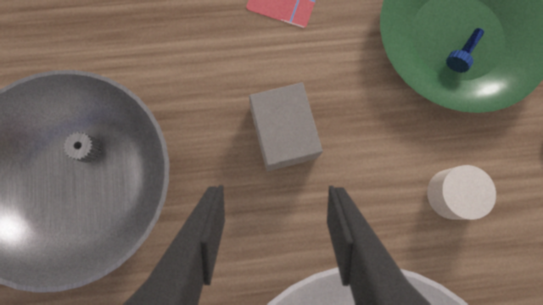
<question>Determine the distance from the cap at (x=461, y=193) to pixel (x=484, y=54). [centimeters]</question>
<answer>12.6 cm</answer>
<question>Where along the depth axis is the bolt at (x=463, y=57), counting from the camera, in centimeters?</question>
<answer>28.3 cm</answer>
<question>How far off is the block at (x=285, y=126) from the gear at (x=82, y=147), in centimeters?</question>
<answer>14.8 cm</answer>
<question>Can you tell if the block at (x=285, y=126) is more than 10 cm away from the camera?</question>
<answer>yes</answer>
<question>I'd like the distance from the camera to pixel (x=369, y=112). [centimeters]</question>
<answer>29.7 cm</answer>
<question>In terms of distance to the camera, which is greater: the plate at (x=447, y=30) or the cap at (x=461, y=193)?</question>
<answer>the plate</answer>
